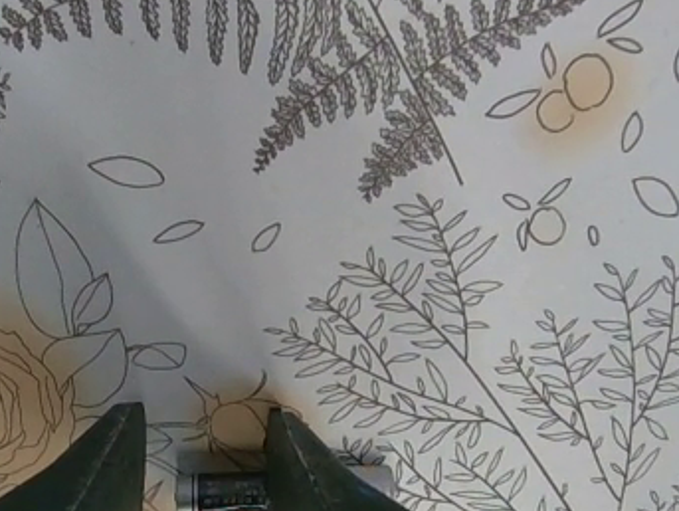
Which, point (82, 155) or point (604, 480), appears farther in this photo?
point (604, 480)

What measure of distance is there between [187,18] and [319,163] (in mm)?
32

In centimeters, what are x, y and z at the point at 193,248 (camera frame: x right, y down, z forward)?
(-2.6, -0.1, 13.5)

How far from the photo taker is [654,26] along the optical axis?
0.444 feet

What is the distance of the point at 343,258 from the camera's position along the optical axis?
0.140 meters

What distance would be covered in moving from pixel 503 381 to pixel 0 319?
0.095m

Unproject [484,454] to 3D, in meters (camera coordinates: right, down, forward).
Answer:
(0.028, 0.040, 0.158)

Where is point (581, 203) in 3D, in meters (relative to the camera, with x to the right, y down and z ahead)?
(0.041, -0.009, 0.143)

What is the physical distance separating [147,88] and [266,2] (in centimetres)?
2.3

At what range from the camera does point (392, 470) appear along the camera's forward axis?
0.156m

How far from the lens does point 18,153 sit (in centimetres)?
12.5

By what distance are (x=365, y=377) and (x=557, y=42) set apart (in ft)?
0.214

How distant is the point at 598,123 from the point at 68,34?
0.288ft

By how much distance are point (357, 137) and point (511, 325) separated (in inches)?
1.82

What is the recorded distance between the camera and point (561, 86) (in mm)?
136

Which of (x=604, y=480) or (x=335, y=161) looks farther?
(x=604, y=480)

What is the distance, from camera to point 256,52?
12.6 cm

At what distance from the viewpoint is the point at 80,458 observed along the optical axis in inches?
4.22

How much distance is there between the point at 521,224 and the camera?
0.469ft

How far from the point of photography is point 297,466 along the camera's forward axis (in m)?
0.112

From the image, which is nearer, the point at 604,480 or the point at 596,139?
the point at 596,139
